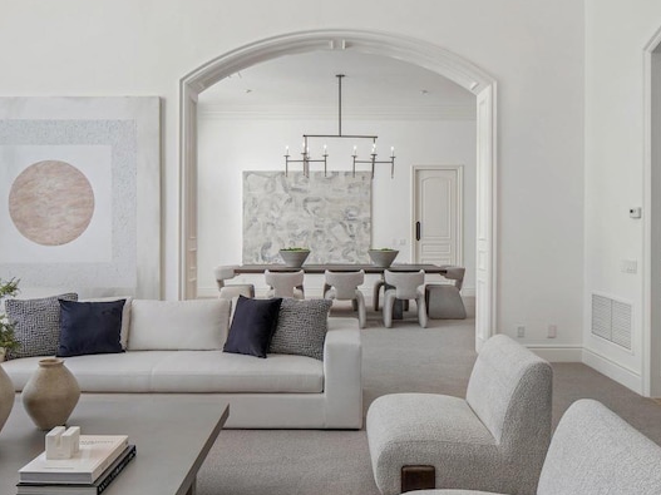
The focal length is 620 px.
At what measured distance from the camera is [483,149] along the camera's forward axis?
19.2ft

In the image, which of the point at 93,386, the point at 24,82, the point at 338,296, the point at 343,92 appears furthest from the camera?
the point at 343,92

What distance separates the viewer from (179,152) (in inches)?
219

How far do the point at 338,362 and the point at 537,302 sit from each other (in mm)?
2667

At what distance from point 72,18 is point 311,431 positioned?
4262mm

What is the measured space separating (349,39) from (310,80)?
339 centimetres

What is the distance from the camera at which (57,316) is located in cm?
410

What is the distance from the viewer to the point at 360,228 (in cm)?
1073

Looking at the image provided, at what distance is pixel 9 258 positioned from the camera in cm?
553

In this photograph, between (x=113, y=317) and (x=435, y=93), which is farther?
(x=435, y=93)

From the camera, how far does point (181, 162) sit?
5.56 m

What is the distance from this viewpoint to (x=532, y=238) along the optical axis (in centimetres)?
569

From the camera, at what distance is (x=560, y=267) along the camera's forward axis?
224 inches

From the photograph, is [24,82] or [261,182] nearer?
[24,82]

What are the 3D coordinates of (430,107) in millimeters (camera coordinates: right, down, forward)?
(1720, -2410, 10620)

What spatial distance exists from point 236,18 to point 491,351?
4.01 meters

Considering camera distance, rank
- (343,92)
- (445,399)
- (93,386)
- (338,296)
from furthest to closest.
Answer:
(343,92)
(338,296)
(93,386)
(445,399)

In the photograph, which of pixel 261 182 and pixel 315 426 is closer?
pixel 315 426

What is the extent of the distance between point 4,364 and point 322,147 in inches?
300

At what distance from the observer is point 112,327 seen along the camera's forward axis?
13.5 feet

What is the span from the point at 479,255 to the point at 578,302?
985 millimetres

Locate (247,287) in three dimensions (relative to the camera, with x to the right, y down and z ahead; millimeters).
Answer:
(-955, 463, 7115)

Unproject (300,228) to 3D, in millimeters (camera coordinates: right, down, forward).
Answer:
(-523, -326, 10709)
